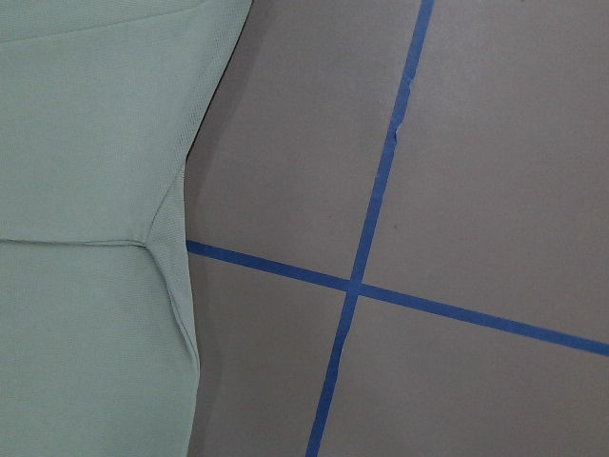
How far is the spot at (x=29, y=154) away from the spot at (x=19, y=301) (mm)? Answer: 123
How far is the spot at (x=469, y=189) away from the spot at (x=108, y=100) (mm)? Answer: 310
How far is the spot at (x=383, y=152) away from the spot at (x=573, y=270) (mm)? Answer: 183
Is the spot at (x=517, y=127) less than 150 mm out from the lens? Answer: No.
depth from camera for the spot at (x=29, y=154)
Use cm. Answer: 36.9
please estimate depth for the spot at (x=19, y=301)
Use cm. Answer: 36.7
